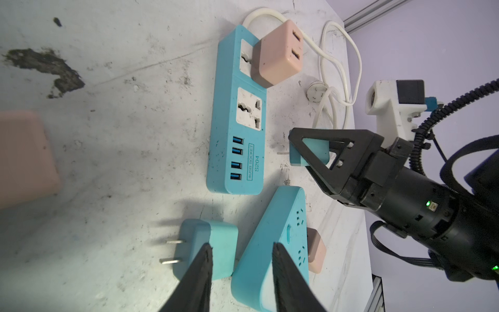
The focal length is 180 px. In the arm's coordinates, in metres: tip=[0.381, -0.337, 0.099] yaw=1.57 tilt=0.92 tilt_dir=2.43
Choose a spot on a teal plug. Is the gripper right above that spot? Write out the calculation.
Teal plug: at (217, 233)
Spot straight below the gripper: (196, 235)
Gap right in the image ≈ 0.018 m
Gap up in the image ≈ -0.001 m
Image right, in the arm's axes = (cos(yaw), sin(yaw)) = (cos(1.57), sin(1.57)) = (0.001, 1.000)
Image up, in the arm's axes = (-sin(yaw), cos(yaw)) = (-1.000, 0.001)
Move = gap right × image right + gap up × image up = 0.018 × (0.001, 1.000) + (-0.001) × (-1.000, 0.001) = (0.001, 0.018) m
New position = tip + move = (0.381, -0.337) + (0.001, 0.018) = (0.382, -0.319) m
Length of the move = √(0.001² + 0.018²) = 0.018 m
Lined up (within 0.02 m)? 0.018 < 0.02, so yes
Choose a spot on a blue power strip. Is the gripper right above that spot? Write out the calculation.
Blue power strip: at (234, 176)
Spot straight below the gripper: (196, 235)
Gap right in the image ≈ 0.034 m
Gap up in the image ≈ 0.044 m
Image right, in the arm's axes = (cos(yaw), sin(yaw)) = (cos(1.57), sin(1.57)) = (0.001, 1.000)
Image up, in the arm's axes = (-sin(yaw), cos(yaw)) = (-1.000, 0.001)
Move = gap right × image right + gap up × image up = 0.034 × (0.001, 1.000) + 0.044 × (-1.000, 0.001) = (-0.044, 0.034) m
New position = tip + move = (0.381, -0.337) + (-0.044, 0.034) = (0.337, -0.303) m
Length of the move = √((-0.044)² + 0.034²) = 0.056 m
Lined up (within 0.02 m)? 0.056 ≥ 0.02, so no
